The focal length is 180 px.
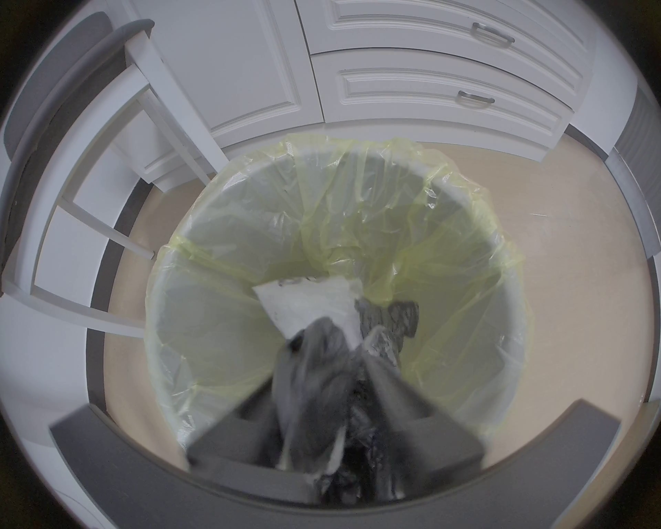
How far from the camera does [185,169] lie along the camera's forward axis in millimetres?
521

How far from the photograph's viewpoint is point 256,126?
0.404 metres

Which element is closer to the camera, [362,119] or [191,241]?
[191,241]

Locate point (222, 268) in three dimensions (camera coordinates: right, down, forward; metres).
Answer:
(-0.094, 0.003, 0.142)

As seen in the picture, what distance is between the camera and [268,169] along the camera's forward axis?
117 millimetres

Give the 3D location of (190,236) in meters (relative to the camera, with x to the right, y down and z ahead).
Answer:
(-0.111, -0.022, 0.120)

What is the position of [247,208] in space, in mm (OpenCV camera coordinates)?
(-65, -44, 129)

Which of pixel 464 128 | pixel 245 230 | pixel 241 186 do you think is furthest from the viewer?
pixel 464 128

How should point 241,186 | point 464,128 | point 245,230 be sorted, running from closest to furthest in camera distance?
point 241,186
point 245,230
point 464,128

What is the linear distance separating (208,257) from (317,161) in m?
0.115

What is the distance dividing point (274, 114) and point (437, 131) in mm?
455

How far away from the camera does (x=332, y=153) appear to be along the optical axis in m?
0.114

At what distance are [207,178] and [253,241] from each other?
56.8 cm

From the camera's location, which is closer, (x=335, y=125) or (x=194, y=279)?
(x=194, y=279)

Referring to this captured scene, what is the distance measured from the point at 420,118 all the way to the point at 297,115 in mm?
326

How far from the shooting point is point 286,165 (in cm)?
11.8

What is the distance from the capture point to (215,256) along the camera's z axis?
135mm

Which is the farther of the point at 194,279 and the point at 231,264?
the point at 231,264

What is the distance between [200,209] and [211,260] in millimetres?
43

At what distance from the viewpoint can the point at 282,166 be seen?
118 millimetres

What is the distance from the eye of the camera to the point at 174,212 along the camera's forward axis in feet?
1.717

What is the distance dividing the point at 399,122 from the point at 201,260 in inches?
21.44

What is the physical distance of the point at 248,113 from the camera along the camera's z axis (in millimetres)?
362
